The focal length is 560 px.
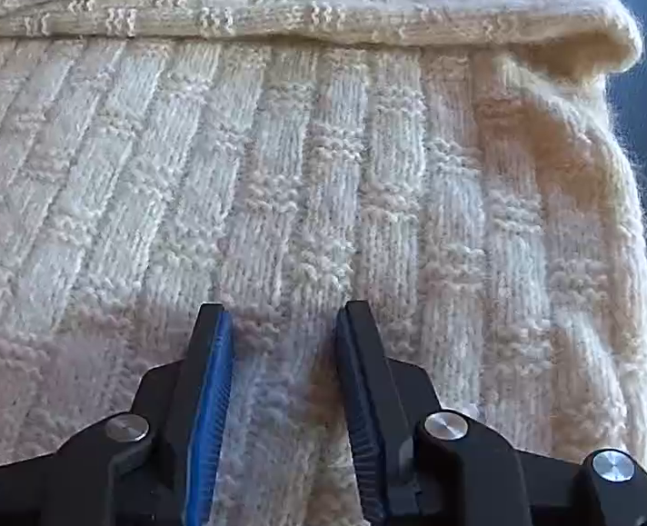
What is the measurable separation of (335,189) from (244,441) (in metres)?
0.069

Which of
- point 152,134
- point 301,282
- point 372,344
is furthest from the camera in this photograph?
point 152,134

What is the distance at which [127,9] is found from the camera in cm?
17.7

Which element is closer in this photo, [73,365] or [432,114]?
[73,365]

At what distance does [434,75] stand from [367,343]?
4.00 inches

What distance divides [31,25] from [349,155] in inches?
5.35

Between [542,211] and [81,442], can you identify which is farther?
[542,211]

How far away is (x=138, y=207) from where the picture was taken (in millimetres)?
144

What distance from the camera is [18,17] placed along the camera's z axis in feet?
0.583

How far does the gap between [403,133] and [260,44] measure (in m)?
0.063

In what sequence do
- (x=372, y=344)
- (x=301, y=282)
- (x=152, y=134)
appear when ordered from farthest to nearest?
(x=152, y=134)
(x=301, y=282)
(x=372, y=344)

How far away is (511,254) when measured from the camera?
5.35 inches

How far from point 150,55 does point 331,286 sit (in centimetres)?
10.7

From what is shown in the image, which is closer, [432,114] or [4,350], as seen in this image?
[4,350]

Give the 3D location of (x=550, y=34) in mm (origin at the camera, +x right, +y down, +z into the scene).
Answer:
(78, -74, 165)

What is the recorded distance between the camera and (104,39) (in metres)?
0.180

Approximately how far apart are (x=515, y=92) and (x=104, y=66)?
0.138m

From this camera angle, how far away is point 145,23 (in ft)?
0.578

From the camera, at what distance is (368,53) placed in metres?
0.176

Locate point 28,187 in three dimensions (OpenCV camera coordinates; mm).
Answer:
(-86, -20, 147)

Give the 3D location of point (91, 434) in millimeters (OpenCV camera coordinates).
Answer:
(-34, 27, 77)

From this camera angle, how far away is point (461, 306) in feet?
0.425

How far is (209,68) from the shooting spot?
0.568 ft
